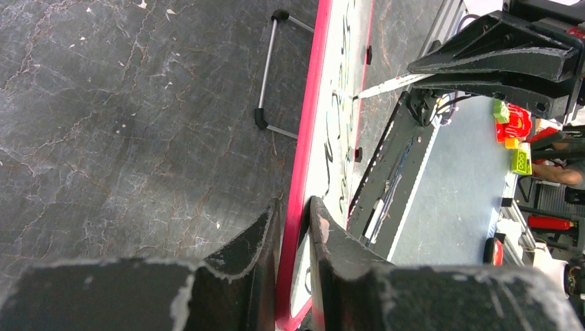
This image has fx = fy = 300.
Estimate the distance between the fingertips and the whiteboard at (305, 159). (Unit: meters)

~0.034 m.

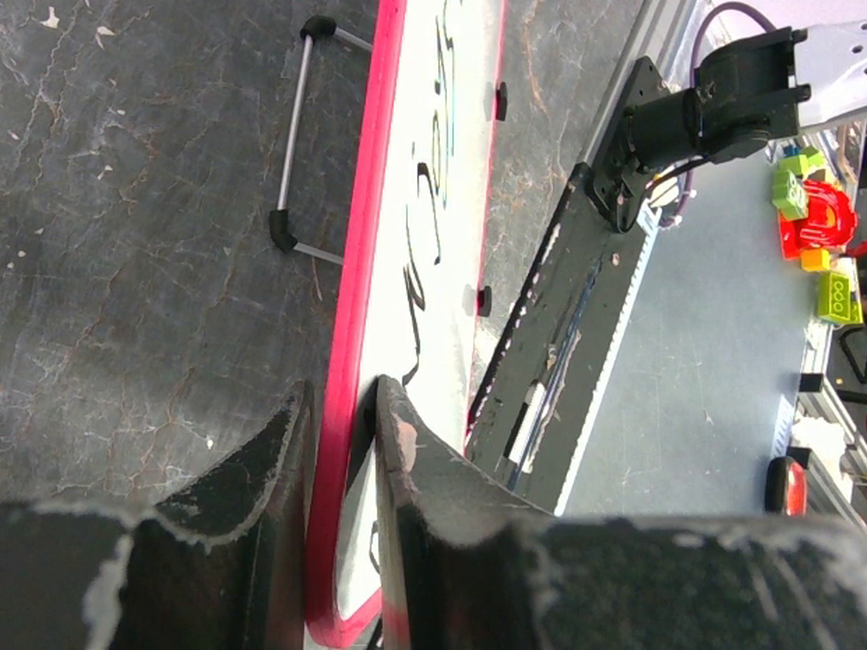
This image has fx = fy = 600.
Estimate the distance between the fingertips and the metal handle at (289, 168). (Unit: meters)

~0.247 m.

